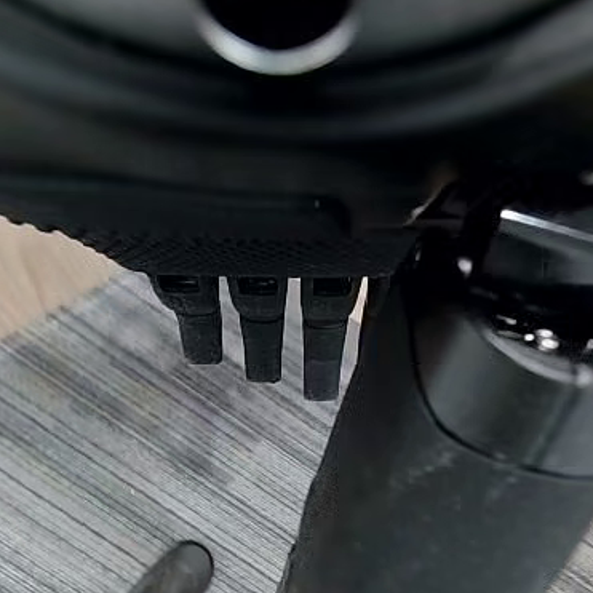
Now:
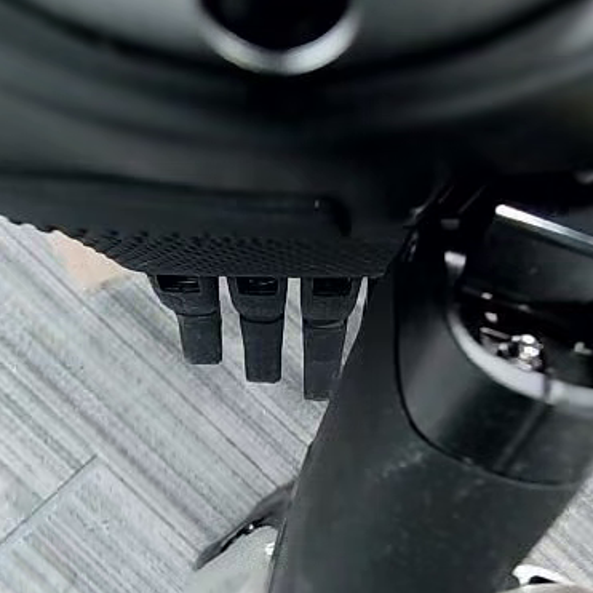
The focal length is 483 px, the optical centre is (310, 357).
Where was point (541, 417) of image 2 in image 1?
on the gripper
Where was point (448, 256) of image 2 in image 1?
moved
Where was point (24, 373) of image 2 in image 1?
out of view
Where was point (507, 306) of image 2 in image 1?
on the gripper
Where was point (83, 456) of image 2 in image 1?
out of view
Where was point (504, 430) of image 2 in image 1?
on the gripper
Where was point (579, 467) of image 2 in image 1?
on the gripper
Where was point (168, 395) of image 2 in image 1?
[19, 495]
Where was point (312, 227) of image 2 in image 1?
on the gripper
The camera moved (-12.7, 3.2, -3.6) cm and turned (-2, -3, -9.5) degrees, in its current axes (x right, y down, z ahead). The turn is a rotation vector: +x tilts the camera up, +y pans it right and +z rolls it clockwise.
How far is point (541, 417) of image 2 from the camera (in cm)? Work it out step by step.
Same point in image 1: it moves with the camera, so can't triangulate
Depth ≈ 6.1 cm
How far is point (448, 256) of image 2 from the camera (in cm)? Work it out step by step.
Same point in image 1: it moved, so can't triangulate
Depth ≈ 6.3 cm
